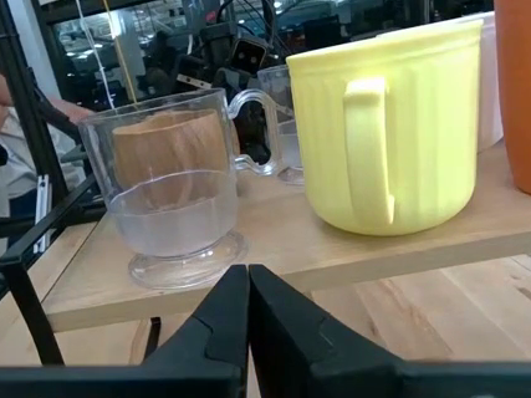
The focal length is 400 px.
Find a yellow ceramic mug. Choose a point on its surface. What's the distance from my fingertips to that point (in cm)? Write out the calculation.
Where the fingertips would meet: at (252, 280), depth ≈ 10.9 cm
Yellow ceramic mug: at (413, 131), depth ≈ 16.8 cm
Ahead = object depth - fingertip depth = 16.8 - 10.9 = 5.9 cm
Right of the fingertips ≈ 7.3 cm
Down from the fingertips ≈ -5.2 cm
Distance = √(ahead² + right² + down²) = √(5.9² + 7.3² + (-5.2)²) = 10.7 cm
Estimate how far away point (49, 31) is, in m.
3.829
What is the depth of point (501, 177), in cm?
23.7
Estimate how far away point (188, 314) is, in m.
0.197
